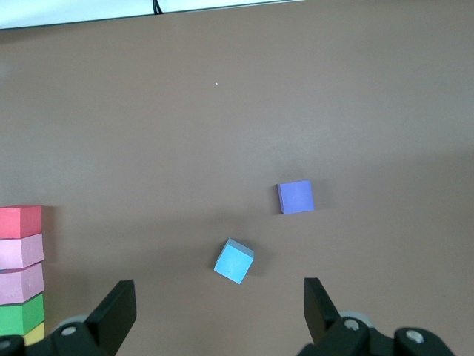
**Question:** I'm curious how wide the loose blue block is.
**Answer:** 6 cm

